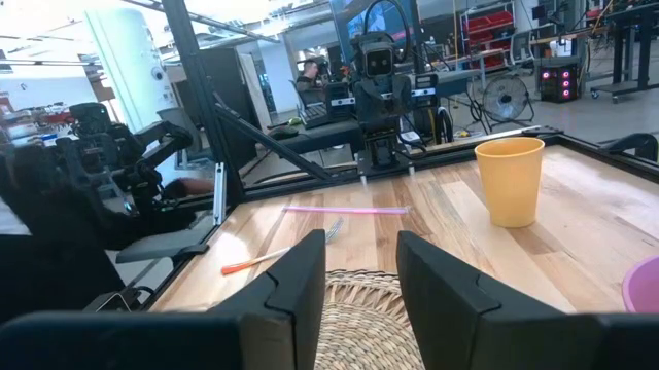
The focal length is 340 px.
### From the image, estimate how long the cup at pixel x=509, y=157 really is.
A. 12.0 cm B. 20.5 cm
A. 12.0 cm

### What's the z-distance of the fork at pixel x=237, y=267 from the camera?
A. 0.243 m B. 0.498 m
B. 0.498 m

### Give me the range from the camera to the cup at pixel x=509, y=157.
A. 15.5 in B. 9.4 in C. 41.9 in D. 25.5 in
A. 15.5 in

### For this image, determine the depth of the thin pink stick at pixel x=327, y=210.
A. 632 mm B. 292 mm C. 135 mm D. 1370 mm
A. 632 mm

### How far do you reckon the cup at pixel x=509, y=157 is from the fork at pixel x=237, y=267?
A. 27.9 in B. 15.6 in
B. 15.6 in

